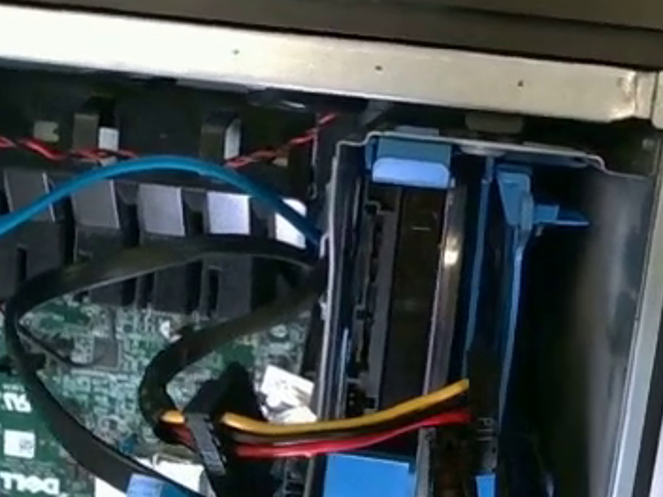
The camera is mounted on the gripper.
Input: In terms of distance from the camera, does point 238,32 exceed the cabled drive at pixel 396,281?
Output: Nope.
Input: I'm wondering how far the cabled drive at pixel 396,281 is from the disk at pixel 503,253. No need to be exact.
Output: Straight line: 3 centimeters.
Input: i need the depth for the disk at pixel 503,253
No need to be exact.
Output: It's 19 centimeters away.
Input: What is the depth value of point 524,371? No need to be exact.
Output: 20 centimeters, roughly.
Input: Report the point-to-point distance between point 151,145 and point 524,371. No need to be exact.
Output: My estimate is 12 centimeters.
